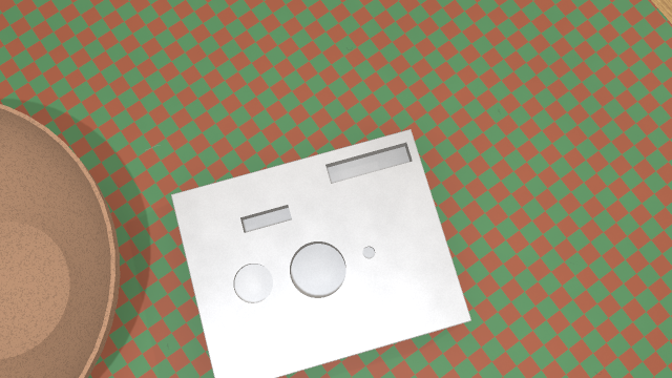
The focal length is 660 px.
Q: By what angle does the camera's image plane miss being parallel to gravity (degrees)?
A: 78
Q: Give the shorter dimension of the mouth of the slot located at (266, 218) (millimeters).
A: 10
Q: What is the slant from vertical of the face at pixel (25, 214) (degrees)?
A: 48
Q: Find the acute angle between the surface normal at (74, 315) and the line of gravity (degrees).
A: 43
